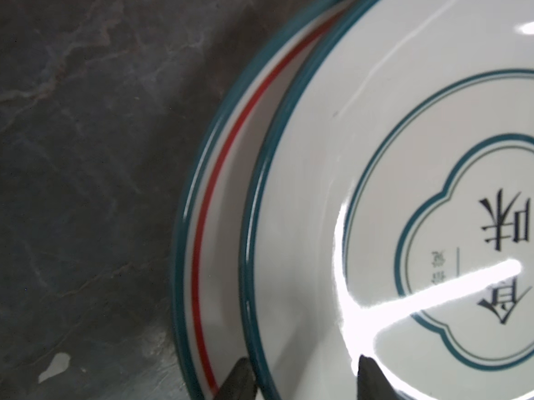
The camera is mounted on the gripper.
> Looking at the image, how far left or right of the fingertips is the plate at 464,242? Give it in millimeters.
right by 63 mm
> Along the direction of approach, how far does the plate at 464,242 lie ahead of the tips? Give it in millimeters.
approximately 37 mm
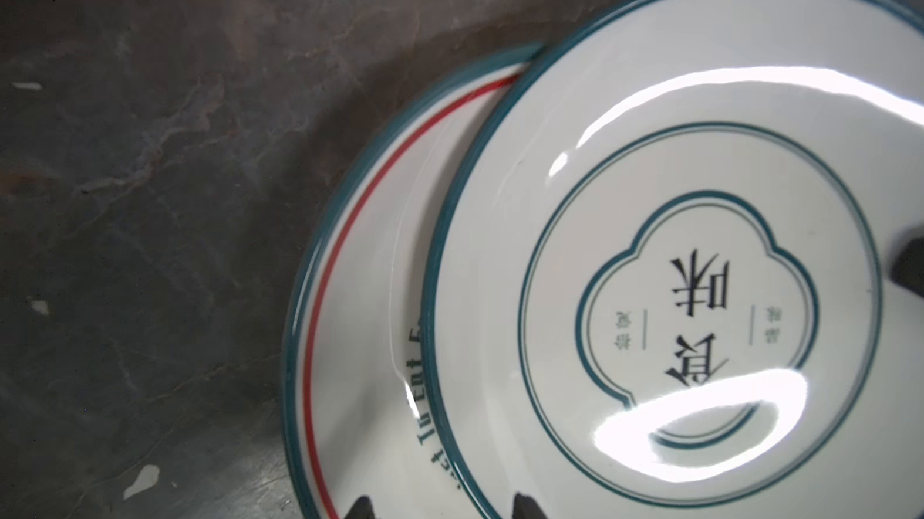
> Looking at the image, how far left or right of the fingertips is the plate at 691,374? Give it in millimeters.
right by 89 mm
> Along the direction of approach, how far does the plate at 691,374 lie ahead of the tips? Give it in millimeters.
approximately 49 mm
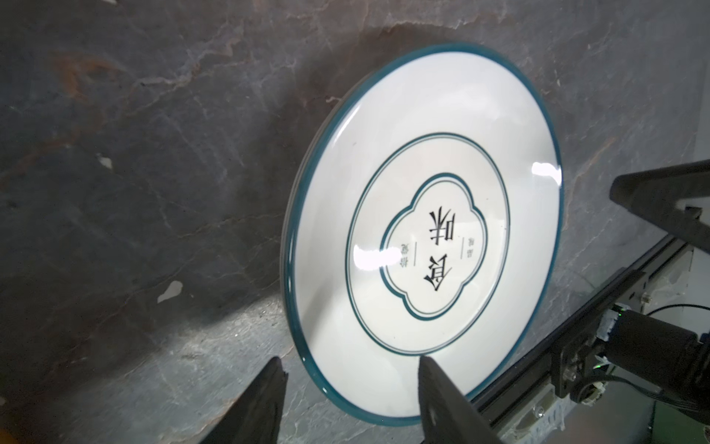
> Looking at the image, how far left or right of the fingertips is the plate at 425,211? Give it in millimeters.
right by 47 mm
> Along the direction of approach, how far does the plate lie ahead of the tips? Give it in millimeters.
approximately 77 mm
